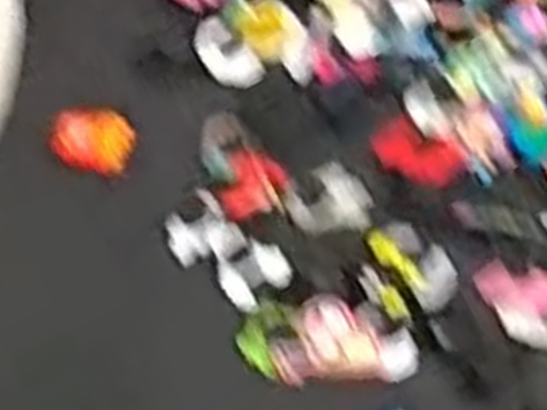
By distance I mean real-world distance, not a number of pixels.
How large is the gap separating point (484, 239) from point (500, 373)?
0.051 meters

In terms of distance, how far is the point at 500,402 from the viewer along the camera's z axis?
1.381ft

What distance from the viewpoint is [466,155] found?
46.8 cm

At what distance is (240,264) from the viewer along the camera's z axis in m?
0.444

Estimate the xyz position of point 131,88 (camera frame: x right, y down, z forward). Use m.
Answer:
(-0.054, -0.044, 0.486)

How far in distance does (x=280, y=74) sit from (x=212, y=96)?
0.028m

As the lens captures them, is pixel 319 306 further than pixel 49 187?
No

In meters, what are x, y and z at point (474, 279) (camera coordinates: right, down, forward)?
(0.071, 0.026, 0.443)

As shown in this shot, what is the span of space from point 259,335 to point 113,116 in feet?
0.337

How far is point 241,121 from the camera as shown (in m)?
0.479

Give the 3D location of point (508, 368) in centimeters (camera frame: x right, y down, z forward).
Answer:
(8.0, 5.6, 42.8)

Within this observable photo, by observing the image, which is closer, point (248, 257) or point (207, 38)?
point (248, 257)

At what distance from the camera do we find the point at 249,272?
443 mm

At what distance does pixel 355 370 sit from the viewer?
0.422 meters

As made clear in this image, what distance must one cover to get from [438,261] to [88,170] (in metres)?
0.132

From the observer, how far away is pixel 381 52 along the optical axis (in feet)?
1.607

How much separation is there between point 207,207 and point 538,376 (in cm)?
13.0

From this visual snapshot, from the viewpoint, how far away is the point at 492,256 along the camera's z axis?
1.471 ft

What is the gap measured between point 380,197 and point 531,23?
0.339 ft

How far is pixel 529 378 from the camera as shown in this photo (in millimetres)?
426
